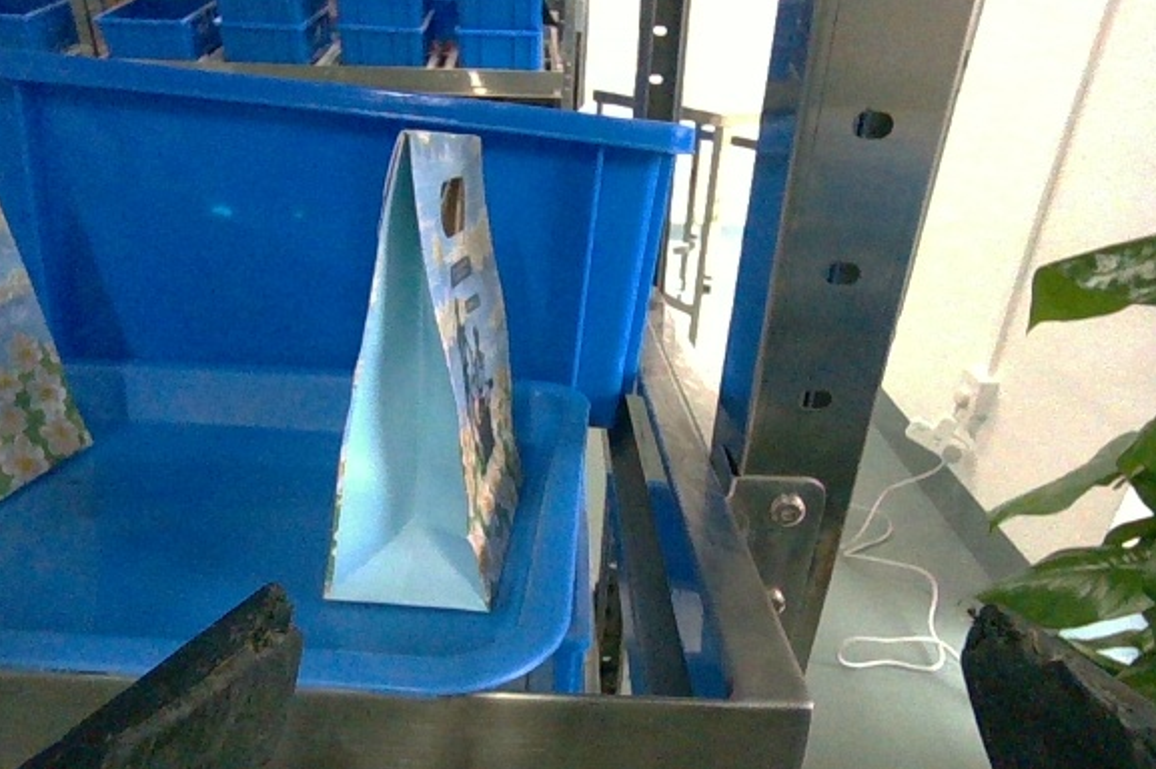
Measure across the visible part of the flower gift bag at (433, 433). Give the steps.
True size ≈ 17.4 cm
Edges: (415, 604), (467, 136)
Size in pixels = √((467 − 415)² + (604 − 136)²) = 471 px
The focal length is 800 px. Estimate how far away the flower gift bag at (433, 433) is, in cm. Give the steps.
Depth = focal length × true size ÷ size in pixels = 800 × 17.4 ÷ 471 = 29.6 cm
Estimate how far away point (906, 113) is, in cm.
25.7
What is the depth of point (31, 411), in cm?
36.5
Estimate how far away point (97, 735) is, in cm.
7.1
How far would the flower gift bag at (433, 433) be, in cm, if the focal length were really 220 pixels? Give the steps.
Depth = focal length × true size ÷ size in pixels = 220 × 17.4 ÷ 471 = 8.1 cm
